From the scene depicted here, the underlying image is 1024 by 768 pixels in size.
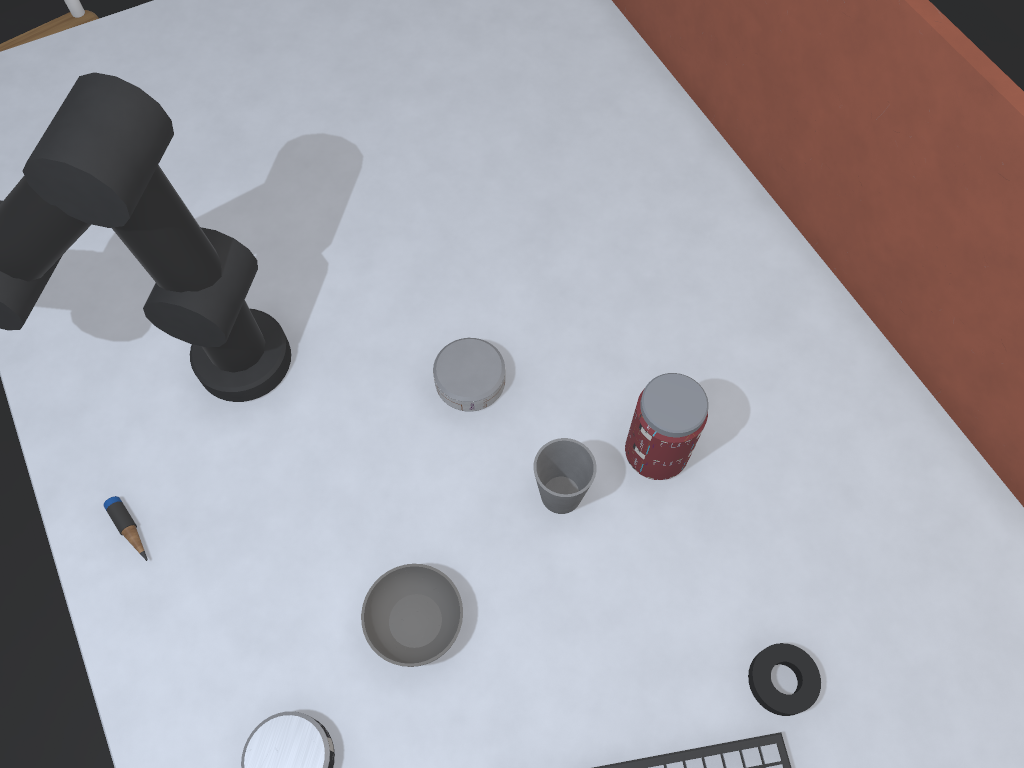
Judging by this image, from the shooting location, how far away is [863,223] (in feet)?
3.411

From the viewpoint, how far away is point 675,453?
93.3cm

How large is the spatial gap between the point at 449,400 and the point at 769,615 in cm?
42.5

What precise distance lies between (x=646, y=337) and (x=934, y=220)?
342 mm

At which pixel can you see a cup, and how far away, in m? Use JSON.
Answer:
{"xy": [564, 474], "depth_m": 1.004}

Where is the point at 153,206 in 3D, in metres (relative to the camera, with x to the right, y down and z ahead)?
(-0.318, -0.157, 0.784)

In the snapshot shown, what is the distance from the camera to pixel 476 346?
1.050 m

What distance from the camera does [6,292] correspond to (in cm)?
82.1

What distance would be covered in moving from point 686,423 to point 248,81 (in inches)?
32.90

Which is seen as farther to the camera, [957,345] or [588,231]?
[588,231]

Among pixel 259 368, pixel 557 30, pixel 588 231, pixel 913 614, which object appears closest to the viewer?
pixel 913 614

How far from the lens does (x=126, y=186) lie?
72.6 centimetres

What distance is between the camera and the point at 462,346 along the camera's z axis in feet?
3.444

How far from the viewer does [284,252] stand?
115.3 cm

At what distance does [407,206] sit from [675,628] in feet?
2.092

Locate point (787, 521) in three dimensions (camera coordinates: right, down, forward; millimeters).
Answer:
(308, 154, 989)

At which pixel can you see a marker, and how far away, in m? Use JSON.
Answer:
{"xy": [124, 523], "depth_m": 0.971}

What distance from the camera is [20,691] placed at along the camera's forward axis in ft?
5.771

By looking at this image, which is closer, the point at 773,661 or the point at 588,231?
the point at 773,661
